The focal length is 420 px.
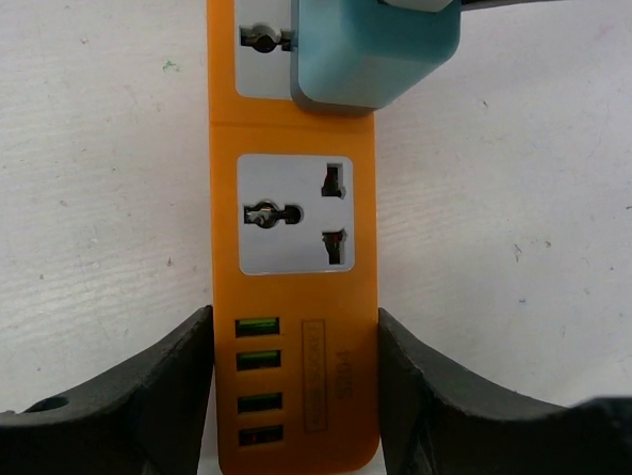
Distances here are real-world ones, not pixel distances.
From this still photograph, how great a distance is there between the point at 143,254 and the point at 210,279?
0.085 feet

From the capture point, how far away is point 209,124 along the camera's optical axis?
0.365 ft

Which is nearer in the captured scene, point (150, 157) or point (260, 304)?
point (260, 304)

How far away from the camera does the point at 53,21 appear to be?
16.0cm

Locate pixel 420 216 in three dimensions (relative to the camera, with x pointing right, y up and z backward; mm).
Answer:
(42, 9, -168)

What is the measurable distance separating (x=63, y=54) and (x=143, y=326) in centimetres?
10.7

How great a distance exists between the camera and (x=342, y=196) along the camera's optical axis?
4.72 inches

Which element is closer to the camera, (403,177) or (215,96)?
(215,96)

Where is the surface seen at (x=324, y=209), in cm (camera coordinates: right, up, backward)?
(0.2, 0.8, -11.8)

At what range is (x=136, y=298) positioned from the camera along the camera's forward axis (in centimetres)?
15.0

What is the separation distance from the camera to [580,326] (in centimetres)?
17.1

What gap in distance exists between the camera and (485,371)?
16.3 centimetres

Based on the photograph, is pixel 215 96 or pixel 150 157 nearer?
pixel 215 96

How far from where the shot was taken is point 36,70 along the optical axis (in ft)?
0.514

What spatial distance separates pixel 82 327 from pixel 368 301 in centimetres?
10.2

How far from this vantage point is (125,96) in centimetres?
16.0

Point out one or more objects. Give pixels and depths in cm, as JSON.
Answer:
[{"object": "orange power strip", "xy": [291, 298], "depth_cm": 11.7}, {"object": "plug", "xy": [375, 47], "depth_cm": 8.1}]

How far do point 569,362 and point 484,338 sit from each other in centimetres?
3.9
